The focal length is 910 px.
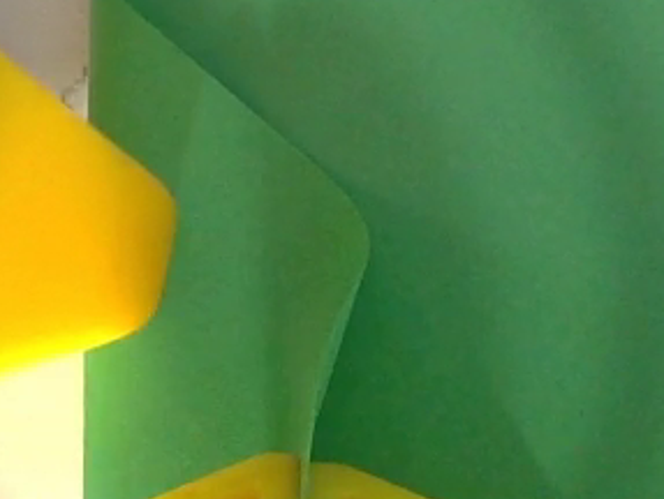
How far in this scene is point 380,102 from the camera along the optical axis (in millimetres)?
100

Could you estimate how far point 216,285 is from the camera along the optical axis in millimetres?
103

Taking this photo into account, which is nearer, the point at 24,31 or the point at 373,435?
the point at 373,435

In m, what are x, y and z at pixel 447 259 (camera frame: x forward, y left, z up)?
(0.096, -0.012, -0.001)

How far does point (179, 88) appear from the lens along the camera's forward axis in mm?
107

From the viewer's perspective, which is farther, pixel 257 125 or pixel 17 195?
pixel 257 125

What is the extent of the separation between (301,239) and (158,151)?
21 millimetres

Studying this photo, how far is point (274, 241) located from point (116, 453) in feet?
0.10

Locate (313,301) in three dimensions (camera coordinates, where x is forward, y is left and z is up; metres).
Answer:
(0.099, 0.002, -0.005)

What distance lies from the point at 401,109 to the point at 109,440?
0.167 ft

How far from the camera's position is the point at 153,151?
10.7cm

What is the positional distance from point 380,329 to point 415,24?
1.33 inches

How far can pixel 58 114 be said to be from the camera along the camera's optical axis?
0.08 m

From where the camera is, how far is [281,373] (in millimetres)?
99

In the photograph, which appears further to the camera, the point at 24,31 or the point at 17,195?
the point at 24,31

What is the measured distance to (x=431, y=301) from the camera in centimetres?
9.6

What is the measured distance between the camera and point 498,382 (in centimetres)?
9.3
